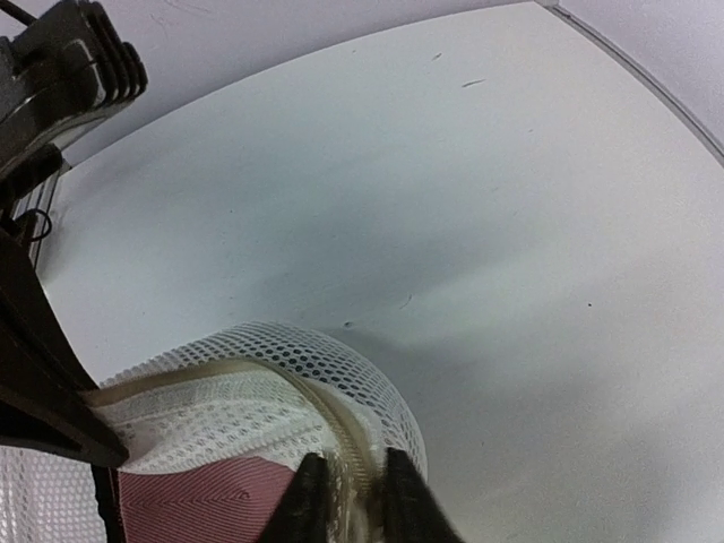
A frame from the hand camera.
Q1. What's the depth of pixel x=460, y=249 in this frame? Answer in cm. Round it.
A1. 25 cm

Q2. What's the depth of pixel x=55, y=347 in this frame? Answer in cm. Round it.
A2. 10 cm

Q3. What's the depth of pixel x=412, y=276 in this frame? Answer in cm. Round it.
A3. 25 cm

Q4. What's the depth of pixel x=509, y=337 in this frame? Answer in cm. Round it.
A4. 22 cm

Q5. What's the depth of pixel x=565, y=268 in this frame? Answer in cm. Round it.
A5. 23 cm

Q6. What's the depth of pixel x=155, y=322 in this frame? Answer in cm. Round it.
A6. 28 cm

